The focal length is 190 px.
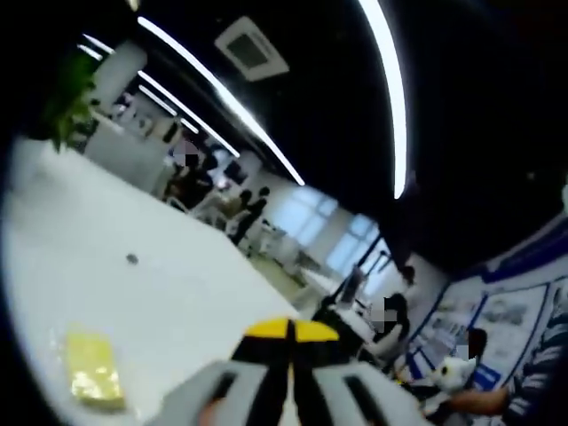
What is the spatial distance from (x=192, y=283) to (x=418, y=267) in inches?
172.33

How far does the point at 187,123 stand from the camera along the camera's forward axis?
393.8 centimetres

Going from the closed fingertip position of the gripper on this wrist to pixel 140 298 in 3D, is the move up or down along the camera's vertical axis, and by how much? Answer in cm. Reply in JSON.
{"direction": "down", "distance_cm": 7.8}

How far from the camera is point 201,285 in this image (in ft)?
1.56

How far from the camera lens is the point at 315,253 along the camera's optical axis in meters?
4.42

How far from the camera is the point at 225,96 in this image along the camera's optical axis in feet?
9.43

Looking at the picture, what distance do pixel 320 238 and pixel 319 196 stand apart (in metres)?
1.19

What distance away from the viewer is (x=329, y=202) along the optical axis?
4.80 metres

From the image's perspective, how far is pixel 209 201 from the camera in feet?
6.13

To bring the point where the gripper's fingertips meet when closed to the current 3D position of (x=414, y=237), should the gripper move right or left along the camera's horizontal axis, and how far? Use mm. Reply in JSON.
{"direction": "right", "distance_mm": 743}

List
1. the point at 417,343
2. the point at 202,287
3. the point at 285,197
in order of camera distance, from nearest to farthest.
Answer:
the point at 202,287
the point at 417,343
the point at 285,197

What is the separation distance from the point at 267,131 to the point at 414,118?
328.9cm

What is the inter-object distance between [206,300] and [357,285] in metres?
0.79

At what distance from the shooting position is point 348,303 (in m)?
0.92

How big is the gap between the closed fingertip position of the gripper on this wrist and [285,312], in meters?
0.64

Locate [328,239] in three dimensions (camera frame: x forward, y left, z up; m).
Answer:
(4.462, -0.905, -0.173)

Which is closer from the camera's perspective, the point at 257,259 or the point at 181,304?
the point at 181,304

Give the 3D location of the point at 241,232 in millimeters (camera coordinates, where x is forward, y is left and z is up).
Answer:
(3260, 890, -1)

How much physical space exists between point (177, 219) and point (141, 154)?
42.3 cm

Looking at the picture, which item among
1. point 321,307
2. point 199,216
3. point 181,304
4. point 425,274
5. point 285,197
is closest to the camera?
point 181,304

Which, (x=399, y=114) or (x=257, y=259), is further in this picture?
(x=257, y=259)

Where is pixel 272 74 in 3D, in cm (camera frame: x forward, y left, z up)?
(160.0, 22.0, 186.8)

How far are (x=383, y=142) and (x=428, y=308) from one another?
3.42m

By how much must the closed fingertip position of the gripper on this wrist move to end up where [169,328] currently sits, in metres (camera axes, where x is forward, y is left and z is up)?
(0.129, 0.222, -0.127)

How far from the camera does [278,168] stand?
5.58 m

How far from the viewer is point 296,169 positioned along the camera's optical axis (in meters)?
4.94

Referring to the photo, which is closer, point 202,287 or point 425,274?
point 202,287
